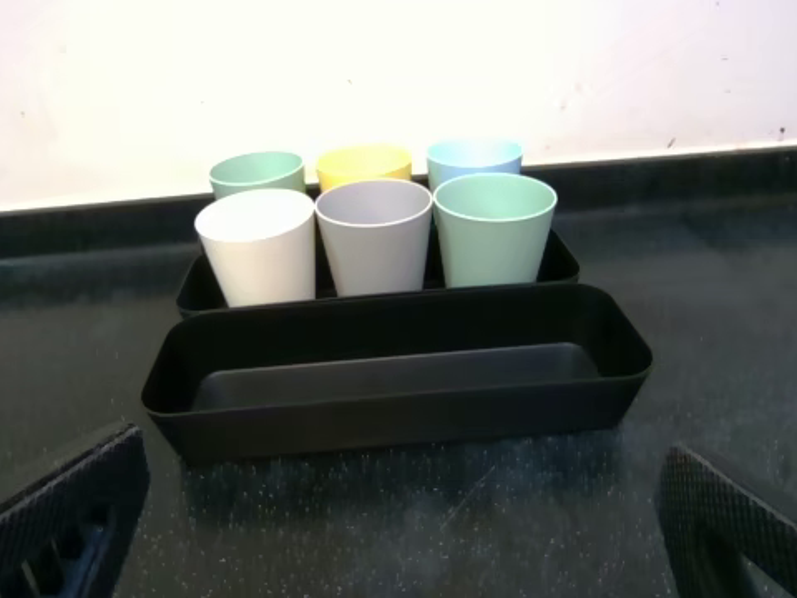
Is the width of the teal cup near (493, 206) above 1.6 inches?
Yes
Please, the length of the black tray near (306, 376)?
11.2 inches.
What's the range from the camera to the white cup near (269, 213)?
That's 15.6 inches.
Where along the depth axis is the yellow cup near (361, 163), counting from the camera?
I'd estimate 18.0 inches.
